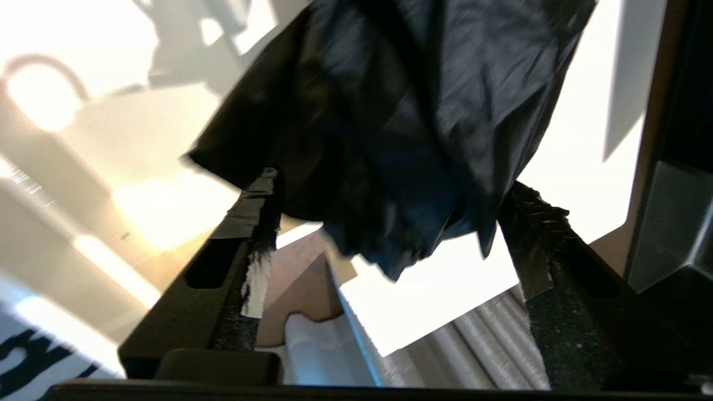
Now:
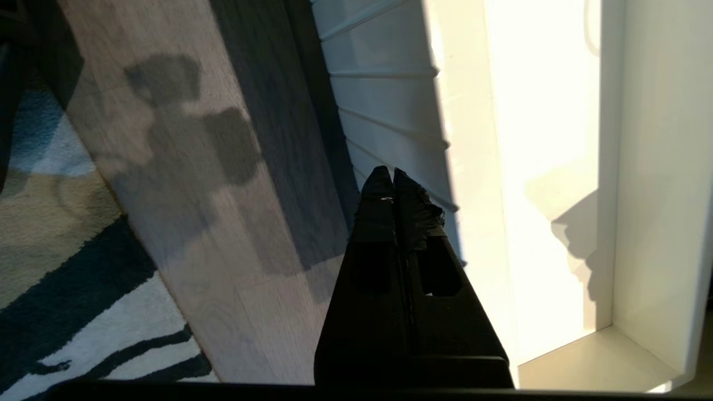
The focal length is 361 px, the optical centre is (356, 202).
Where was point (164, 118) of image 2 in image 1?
out of view
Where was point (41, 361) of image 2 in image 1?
out of view
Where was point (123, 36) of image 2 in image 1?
out of view
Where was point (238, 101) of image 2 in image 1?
out of view
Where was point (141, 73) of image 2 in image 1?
out of view
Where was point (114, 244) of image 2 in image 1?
out of view
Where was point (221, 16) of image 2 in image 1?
out of view
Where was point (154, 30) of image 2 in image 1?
out of view
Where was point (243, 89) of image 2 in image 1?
out of view
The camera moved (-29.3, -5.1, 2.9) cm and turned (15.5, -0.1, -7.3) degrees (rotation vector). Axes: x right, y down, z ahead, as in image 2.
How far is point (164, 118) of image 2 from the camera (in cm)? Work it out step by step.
Same point in image 1: out of view, so can't triangulate
Depth ≈ 45.1 cm
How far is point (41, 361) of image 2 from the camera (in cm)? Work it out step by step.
Same point in image 1: out of view, so can't triangulate
Depth ≈ 49.5 cm
